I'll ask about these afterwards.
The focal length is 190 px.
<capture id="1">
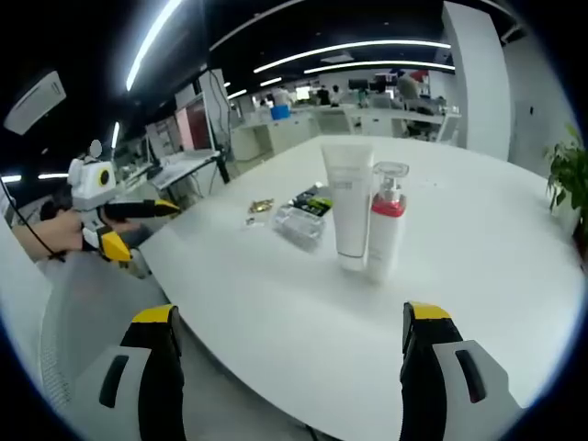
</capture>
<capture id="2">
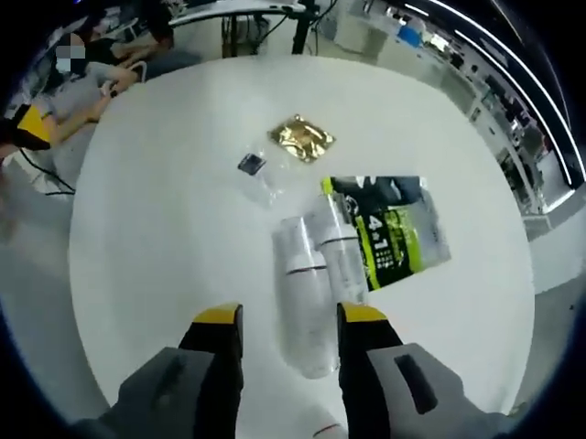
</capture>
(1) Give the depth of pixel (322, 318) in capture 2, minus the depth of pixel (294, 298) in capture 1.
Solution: -15.0 centimeters
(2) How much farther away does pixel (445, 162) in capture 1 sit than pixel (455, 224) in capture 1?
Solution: 25.8 centimeters
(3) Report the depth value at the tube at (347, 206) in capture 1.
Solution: 22.9 centimeters
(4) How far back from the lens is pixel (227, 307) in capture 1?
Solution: 27.4 centimeters
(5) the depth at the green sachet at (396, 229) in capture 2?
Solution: 18.3 centimeters
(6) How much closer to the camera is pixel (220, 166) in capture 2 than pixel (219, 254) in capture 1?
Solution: 20.5 centimeters
